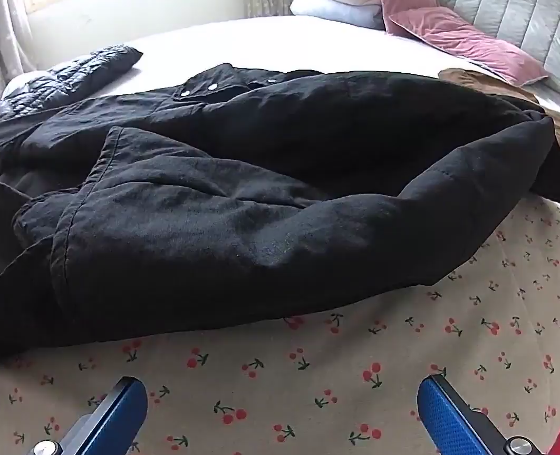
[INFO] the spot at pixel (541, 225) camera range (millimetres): 309
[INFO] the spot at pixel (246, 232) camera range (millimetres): 138
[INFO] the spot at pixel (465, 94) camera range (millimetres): 214
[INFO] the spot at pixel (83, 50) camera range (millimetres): 1776
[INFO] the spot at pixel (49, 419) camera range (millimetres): 142
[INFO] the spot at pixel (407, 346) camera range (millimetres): 199
